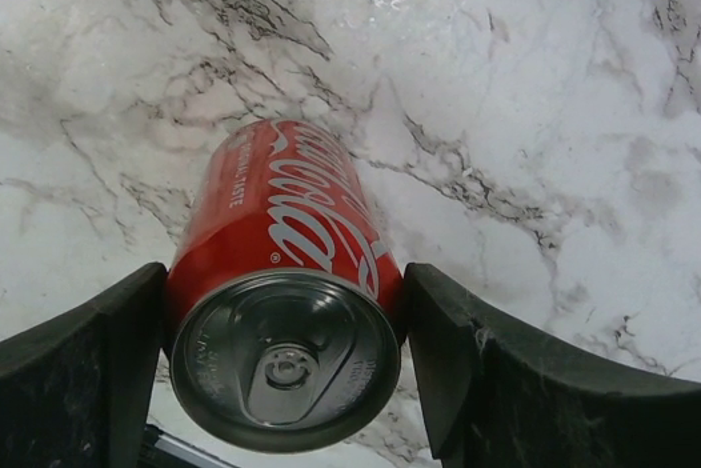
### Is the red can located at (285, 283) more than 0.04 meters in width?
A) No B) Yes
B

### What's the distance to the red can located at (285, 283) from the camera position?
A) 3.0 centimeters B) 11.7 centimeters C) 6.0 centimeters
B

